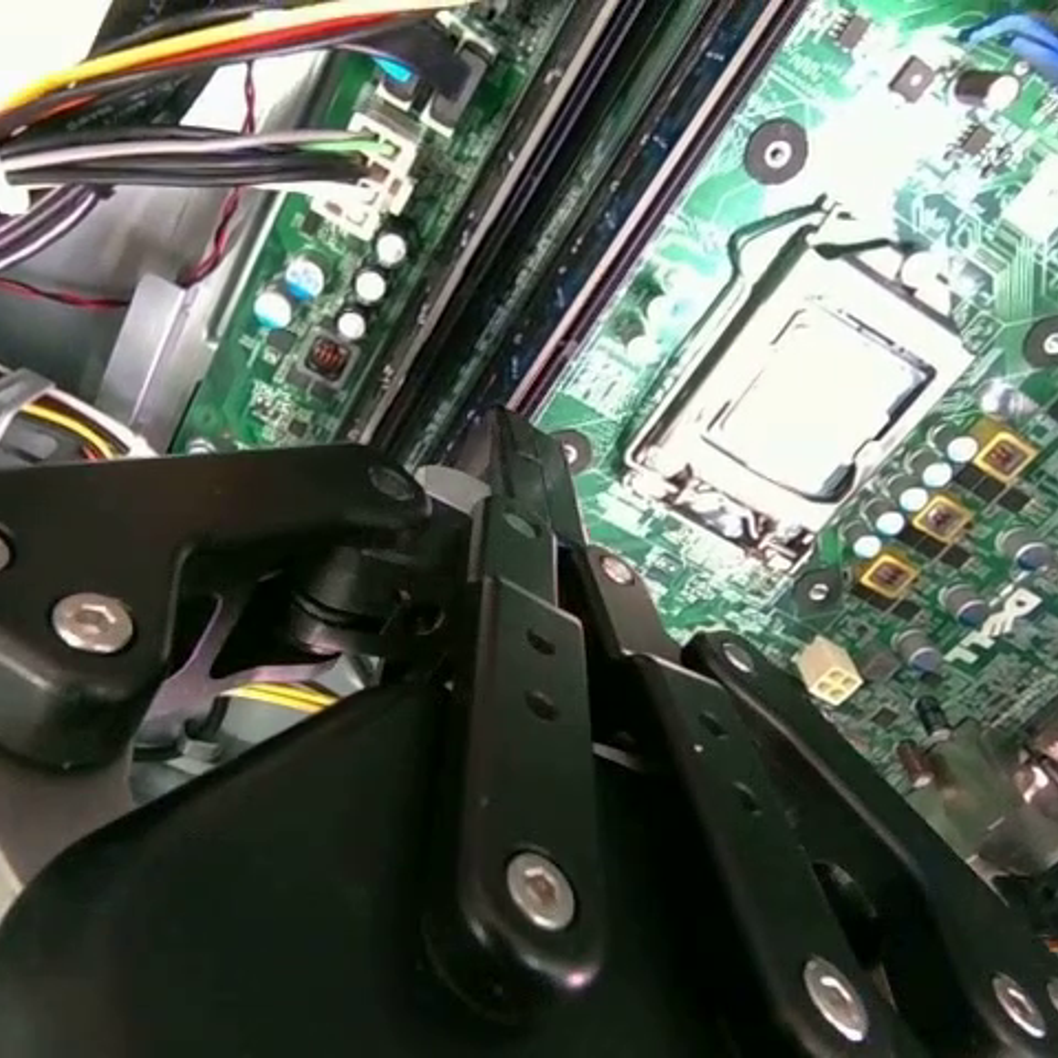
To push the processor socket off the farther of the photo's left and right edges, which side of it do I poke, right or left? right
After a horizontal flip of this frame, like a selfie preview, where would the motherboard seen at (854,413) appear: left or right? left
